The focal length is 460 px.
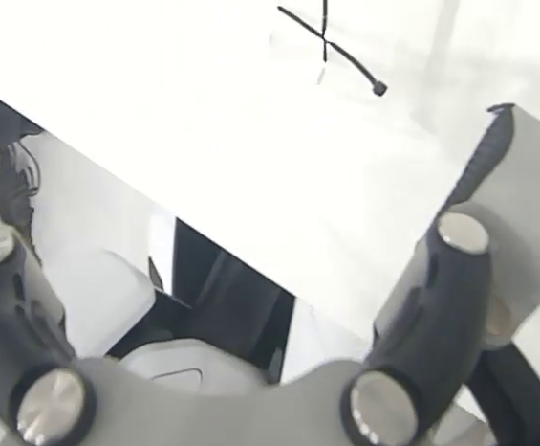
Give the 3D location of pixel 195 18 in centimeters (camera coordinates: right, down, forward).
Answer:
(-4.6, -13.3, 26.0)

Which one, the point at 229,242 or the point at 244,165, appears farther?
the point at 229,242

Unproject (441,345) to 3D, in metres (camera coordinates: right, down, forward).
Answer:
(0.025, 0.017, 0.073)

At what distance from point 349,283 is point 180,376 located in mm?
452

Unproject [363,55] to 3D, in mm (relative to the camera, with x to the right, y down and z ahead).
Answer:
(47, -82, 201)

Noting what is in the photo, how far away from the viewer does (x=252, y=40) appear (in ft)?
0.78

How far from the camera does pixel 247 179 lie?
0.931 ft

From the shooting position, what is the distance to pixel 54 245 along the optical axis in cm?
249.1

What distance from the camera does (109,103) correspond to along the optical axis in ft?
1.18

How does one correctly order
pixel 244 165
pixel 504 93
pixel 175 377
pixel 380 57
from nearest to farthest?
1. pixel 504 93
2. pixel 380 57
3. pixel 244 165
4. pixel 175 377

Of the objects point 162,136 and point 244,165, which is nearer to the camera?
point 244,165

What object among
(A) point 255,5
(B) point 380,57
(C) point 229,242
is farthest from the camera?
(C) point 229,242

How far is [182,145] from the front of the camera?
1.030ft

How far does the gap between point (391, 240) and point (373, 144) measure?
0.05 metres

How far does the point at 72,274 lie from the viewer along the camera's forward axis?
60.5cm

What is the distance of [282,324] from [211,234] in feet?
1.92

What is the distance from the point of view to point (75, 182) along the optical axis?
204.1 centimetres

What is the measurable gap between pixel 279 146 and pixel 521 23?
0.441 ft

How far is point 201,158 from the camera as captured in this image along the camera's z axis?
30.5cm

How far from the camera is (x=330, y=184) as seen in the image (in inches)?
9.56

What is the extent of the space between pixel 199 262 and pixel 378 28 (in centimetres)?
79.1

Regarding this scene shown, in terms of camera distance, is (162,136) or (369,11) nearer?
(369,11)

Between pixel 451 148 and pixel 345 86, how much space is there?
0.187ft
